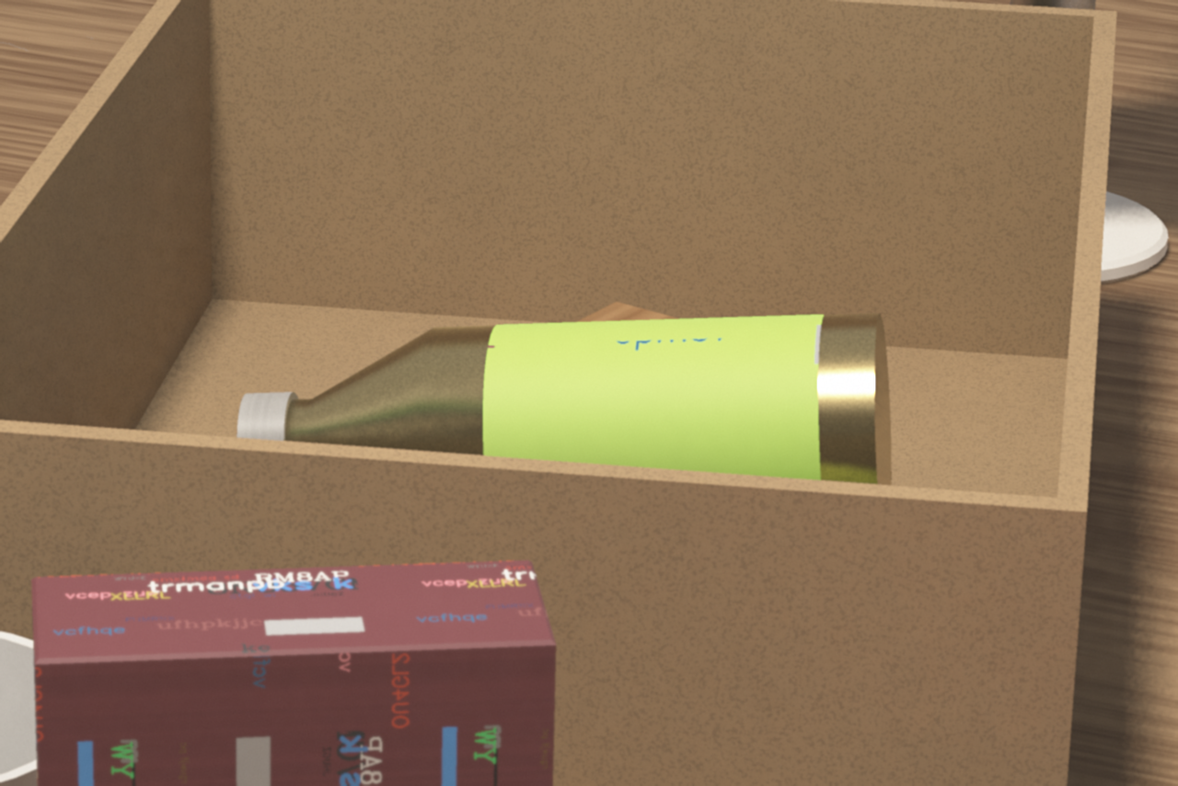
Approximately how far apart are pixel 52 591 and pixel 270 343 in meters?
0.576

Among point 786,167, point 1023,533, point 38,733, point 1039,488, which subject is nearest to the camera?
point 38,733

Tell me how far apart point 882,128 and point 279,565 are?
1.348ft

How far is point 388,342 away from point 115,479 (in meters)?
0.380

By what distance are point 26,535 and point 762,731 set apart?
0.184 meters

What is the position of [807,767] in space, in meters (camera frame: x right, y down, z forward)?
(0.053, 0.090, 1.047)

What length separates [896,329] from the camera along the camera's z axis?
1.423 m

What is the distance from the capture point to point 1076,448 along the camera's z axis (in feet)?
3.439

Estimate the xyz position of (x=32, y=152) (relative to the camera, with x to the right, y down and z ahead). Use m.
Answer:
(-0.204, -0.088, 1.593)

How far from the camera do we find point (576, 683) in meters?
1.047

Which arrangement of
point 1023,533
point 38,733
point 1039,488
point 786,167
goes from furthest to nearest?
point 786,167, point 1039,488, point 1023,533, point 38,733

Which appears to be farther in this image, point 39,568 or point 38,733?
point 39,568

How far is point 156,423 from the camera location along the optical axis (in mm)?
1350

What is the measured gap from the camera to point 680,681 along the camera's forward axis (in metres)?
1.043

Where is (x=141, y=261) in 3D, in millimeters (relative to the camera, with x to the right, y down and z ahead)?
(-138, -40, 1338)

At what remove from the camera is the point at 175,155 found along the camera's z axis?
1.376 metres

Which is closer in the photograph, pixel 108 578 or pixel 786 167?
pixel 108 578

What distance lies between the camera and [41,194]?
1204mm

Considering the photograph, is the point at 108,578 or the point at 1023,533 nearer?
the point at 108,578

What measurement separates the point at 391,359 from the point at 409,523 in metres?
0.154

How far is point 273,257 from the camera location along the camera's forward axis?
4.732 feet

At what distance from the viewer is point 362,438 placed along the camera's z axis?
1176 mm

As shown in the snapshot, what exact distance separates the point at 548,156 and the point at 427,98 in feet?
0.144
